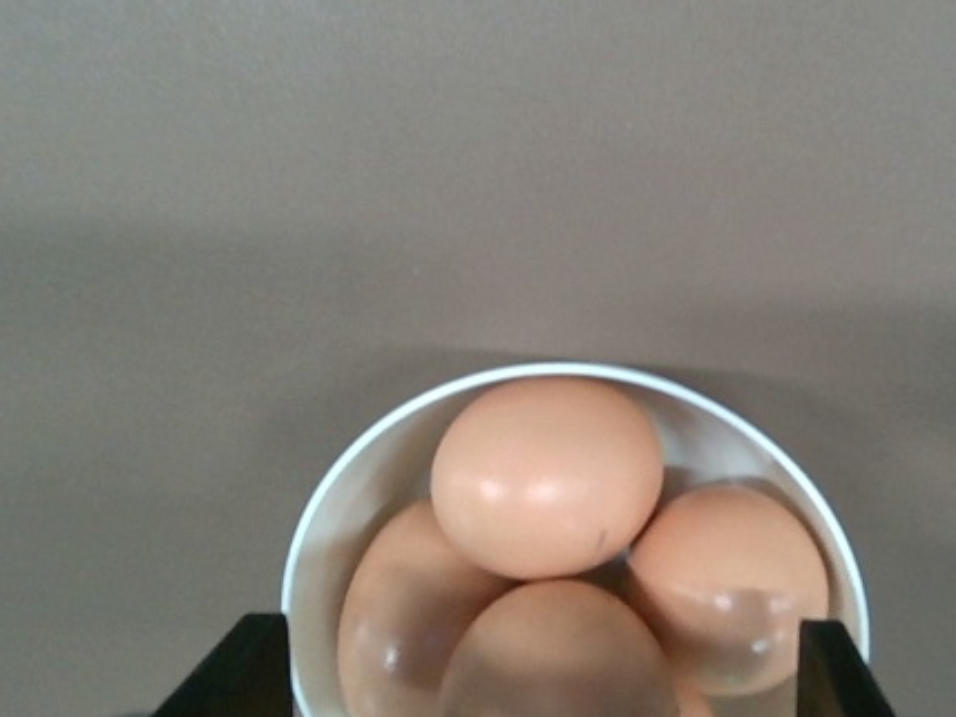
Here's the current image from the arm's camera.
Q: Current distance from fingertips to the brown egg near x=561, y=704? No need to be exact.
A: 0.02 metres
